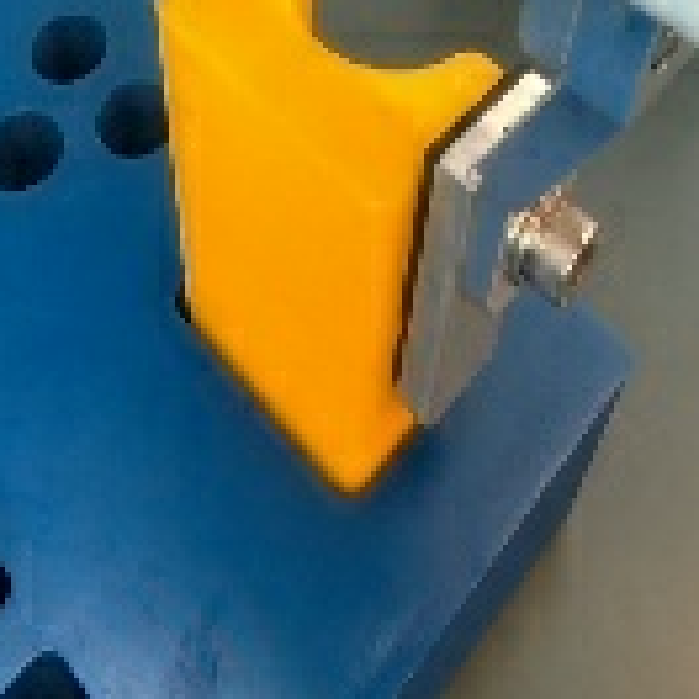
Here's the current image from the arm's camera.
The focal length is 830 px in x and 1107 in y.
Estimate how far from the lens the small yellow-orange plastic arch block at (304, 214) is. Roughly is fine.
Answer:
about 12 centimeters
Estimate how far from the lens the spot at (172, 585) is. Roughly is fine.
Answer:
about 14 centimeters
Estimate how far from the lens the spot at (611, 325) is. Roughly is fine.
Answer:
about 23 centimeters
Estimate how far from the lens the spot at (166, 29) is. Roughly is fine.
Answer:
about 12 centimeters
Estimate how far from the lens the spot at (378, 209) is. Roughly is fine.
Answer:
about 11 centimeters
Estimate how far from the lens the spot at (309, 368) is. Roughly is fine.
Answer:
about 13 centimeters
